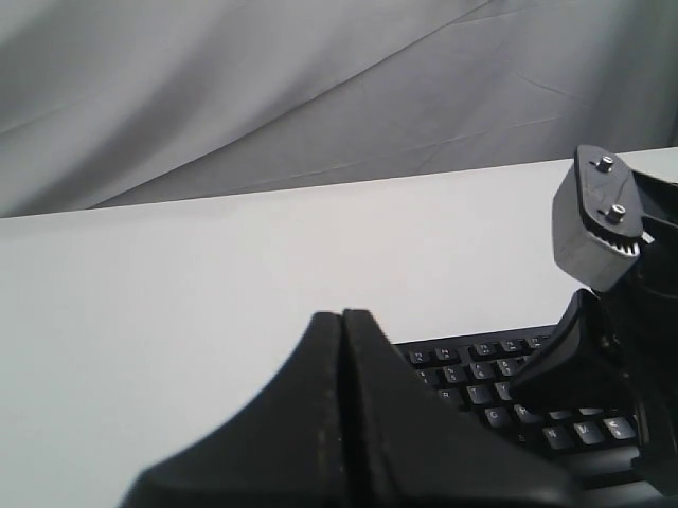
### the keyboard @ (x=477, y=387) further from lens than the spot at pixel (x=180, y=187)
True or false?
false

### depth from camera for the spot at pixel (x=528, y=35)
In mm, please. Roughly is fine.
995 millimeters

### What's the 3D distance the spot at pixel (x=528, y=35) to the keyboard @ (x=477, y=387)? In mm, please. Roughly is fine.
855 millimeters

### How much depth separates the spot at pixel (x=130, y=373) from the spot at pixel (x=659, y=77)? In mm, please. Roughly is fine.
639 millimeters

